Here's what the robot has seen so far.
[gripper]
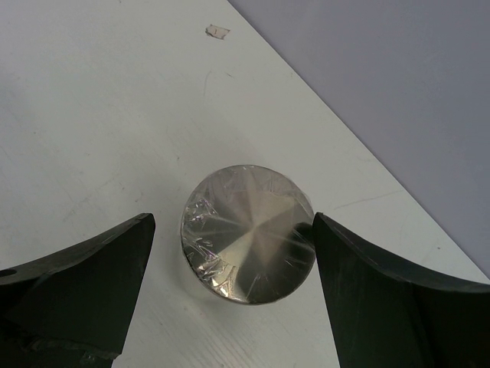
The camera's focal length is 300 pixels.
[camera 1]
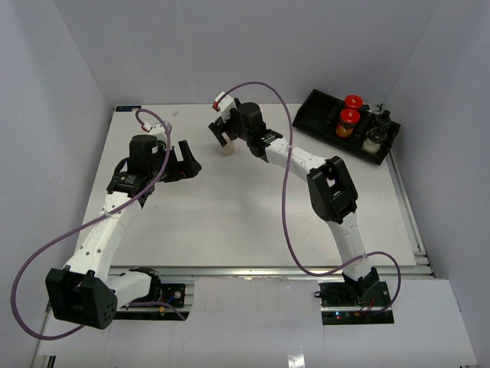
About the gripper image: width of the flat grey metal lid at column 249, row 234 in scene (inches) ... 2.5
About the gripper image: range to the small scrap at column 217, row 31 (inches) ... 15.3
